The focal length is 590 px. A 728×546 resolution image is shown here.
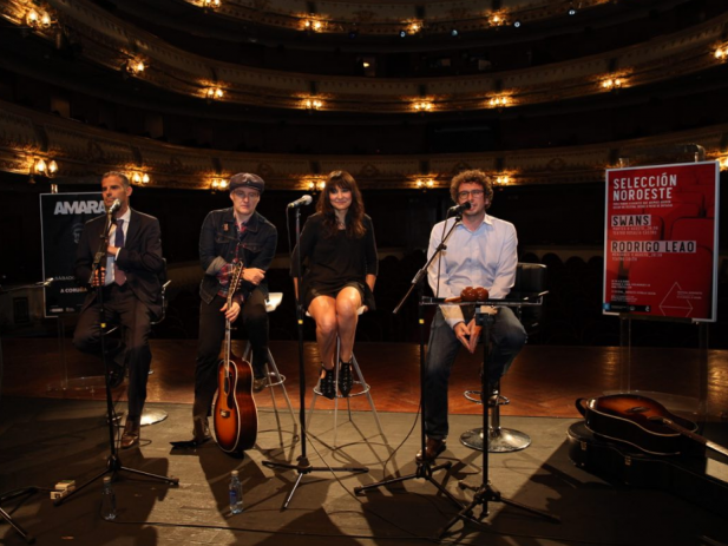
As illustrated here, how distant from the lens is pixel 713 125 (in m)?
13.5

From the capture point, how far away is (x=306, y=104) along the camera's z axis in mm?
17364

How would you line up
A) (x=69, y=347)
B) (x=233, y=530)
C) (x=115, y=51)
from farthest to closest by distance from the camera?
1. (x=115, y=51)
2. (x=69, y=347)
3. (x=233, y=530)

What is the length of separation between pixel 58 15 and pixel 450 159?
1155cm

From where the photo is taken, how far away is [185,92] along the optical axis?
47.9ft

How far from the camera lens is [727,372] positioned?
16.0ft

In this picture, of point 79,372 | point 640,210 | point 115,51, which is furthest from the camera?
point 115,51

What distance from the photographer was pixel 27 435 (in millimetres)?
3726

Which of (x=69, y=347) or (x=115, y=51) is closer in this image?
(x=69, y=347)

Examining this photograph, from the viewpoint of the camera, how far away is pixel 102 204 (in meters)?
4.51

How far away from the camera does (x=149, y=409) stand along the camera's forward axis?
416cm

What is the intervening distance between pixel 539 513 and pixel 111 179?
2987 mm

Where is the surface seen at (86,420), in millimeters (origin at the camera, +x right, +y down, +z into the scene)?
(-1935, 1029, 4015)

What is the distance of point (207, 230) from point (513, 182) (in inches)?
611

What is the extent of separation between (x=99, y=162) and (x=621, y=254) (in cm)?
1097

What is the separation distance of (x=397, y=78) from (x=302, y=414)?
55.8 feet

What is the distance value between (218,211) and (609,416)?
8.28 ft

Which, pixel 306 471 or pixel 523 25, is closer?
pixel 306 471

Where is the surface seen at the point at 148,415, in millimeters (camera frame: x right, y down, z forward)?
(-1505, 994, 4025)

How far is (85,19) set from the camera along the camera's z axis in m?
11.3

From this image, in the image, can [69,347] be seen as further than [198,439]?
Yes

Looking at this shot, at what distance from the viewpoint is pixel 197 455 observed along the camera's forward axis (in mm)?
3370

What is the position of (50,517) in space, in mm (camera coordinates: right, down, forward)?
(-1463, 1138, 2674)
